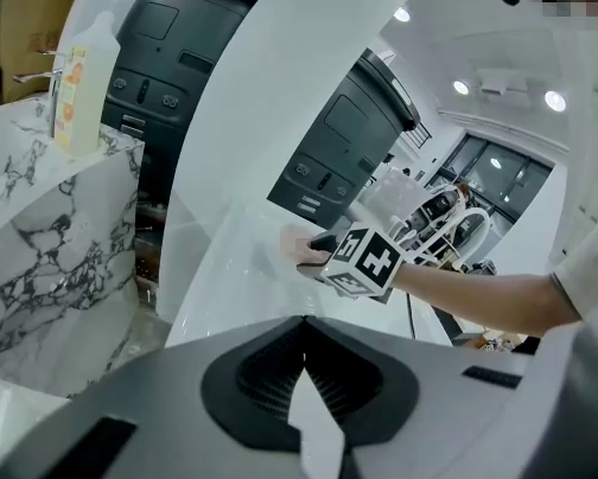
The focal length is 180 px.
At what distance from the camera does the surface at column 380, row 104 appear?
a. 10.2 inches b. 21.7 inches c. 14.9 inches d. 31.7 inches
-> b. 21.7 inches
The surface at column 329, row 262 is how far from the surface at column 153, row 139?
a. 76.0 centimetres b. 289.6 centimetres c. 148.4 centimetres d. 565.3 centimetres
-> a. 76.0 centimetres
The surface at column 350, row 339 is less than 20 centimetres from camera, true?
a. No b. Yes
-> b. Yes
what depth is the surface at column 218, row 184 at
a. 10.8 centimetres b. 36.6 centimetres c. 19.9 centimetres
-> b. 36.6 centimetres
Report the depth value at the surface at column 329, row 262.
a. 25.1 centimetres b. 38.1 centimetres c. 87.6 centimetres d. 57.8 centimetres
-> a. 25.1 centimetres
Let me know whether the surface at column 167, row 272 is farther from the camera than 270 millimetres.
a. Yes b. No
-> a. Yes
